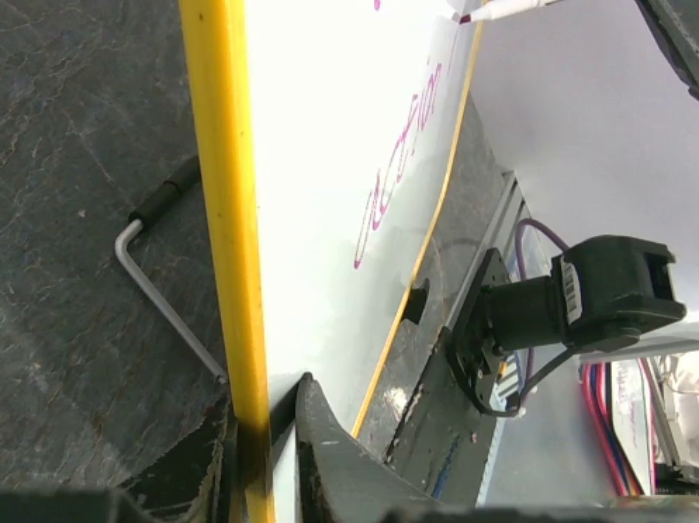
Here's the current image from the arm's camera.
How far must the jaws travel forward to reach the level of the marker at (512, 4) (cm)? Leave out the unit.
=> 19
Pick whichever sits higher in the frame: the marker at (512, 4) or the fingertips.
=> The marker at (512, 4)
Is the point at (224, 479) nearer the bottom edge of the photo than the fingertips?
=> Yes
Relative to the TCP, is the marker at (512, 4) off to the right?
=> Yes
